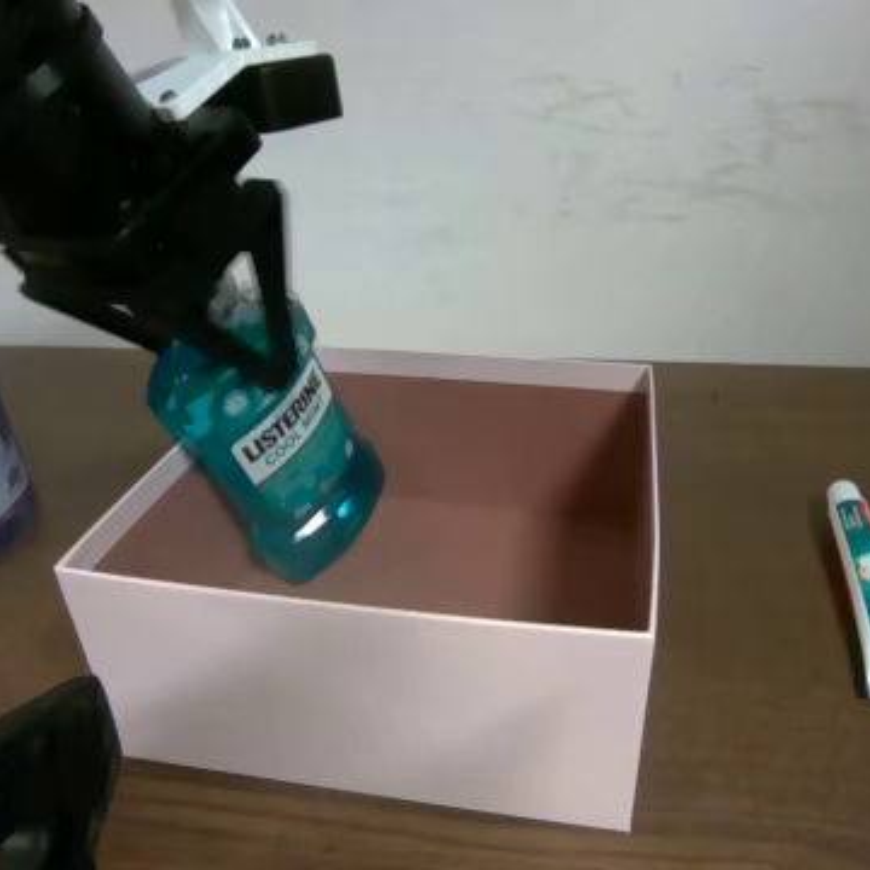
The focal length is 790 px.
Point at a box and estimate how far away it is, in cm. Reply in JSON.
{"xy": [431, 677], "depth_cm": 23.8}
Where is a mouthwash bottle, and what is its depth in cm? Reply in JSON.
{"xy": [281, 450], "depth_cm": 32.6}
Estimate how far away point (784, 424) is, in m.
0.531
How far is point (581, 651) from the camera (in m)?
0.220
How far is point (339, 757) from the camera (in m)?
0.271
